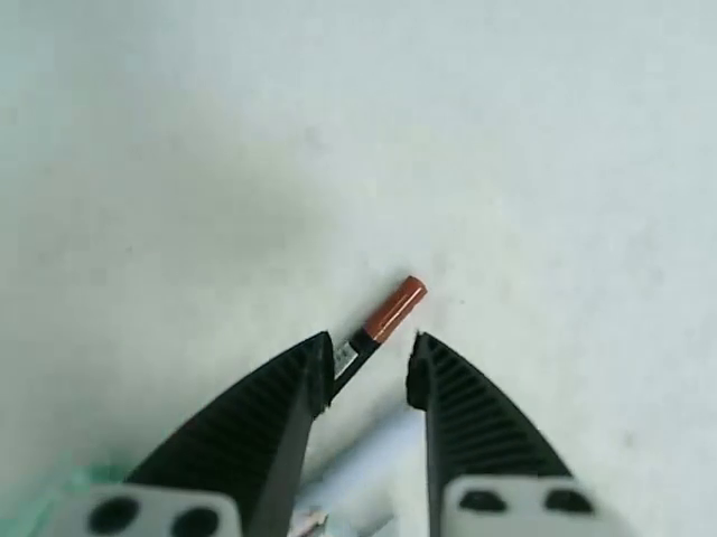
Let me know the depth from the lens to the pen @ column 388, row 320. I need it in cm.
19.5
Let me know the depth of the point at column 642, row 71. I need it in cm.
19.2
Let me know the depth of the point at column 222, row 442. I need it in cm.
9.1
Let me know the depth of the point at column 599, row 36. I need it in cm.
19.3
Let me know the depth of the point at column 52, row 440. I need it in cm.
21.8
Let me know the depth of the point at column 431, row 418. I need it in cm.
10.4
